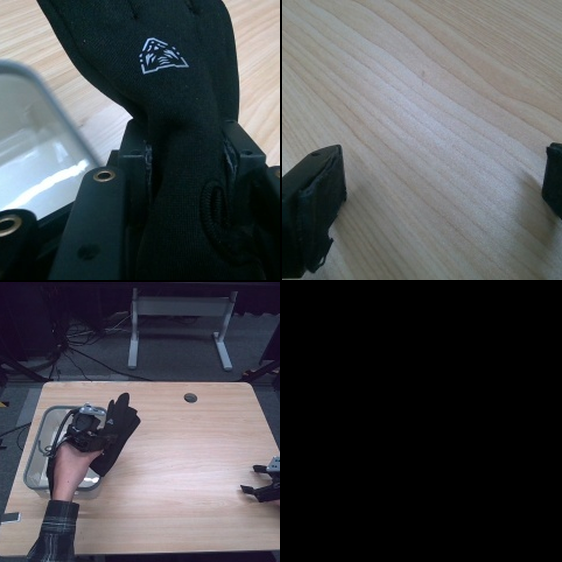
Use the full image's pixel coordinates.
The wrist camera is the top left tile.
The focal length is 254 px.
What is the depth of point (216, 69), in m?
0.110
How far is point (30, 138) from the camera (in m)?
0.250
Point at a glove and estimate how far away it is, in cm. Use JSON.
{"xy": [183, 105], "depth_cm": 9.1}
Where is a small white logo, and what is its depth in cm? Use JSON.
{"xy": [162, 56], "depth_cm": 9.7}
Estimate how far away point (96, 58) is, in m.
0.096
